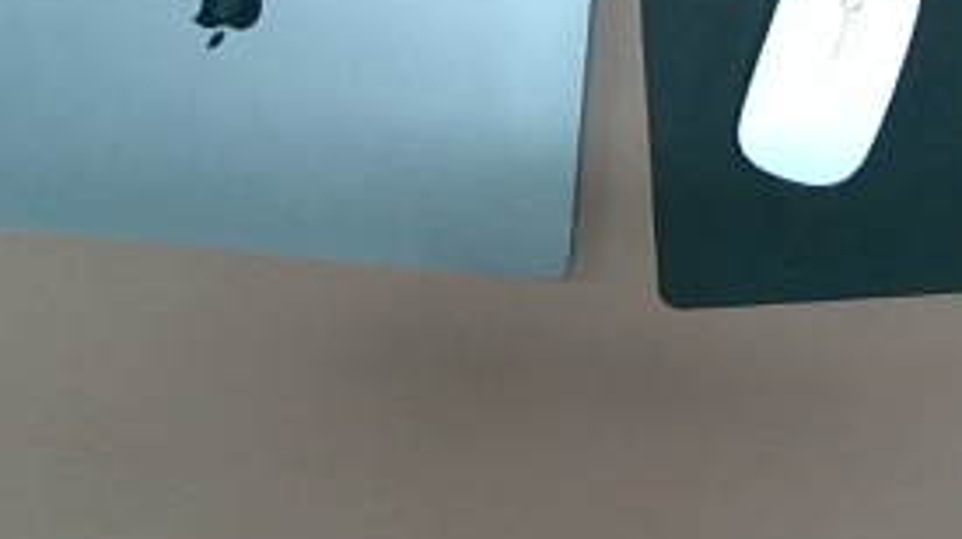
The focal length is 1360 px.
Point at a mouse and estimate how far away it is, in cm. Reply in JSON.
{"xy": [837, 43], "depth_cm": 58.3}
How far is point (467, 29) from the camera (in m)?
0.577
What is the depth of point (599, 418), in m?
0.615
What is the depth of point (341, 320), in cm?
60.9
